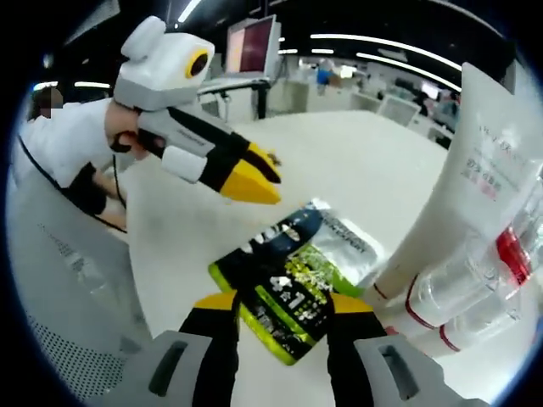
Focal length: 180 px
more distant: the silver sachet at pixel x=344, y=236 or the spot at pixel x=187, y=283: the silver sachet at pixel x=344, y=236
greater camera distance (the green sachet at pixel x=293, y=292, the spot at pixel x=377, y=75): the spot at pixel x=377, y=75
lens-to-spot at pixel x=301, y=342 distance: 11.4 cm
closer: the spot at pixel x=170, y=208 or the spot at pixel x=278, y=87: the spot at pixel x=170, y=208
the spot at pixel x=396, y=189 camera range: 27.6 cm
the green sachet at pixel x=293, y=292 to the silver sachet at pixel x=344, y=236 dist: 8.6 cm
camera range to the spot at pixel x=209, y=306: 8.4 cm
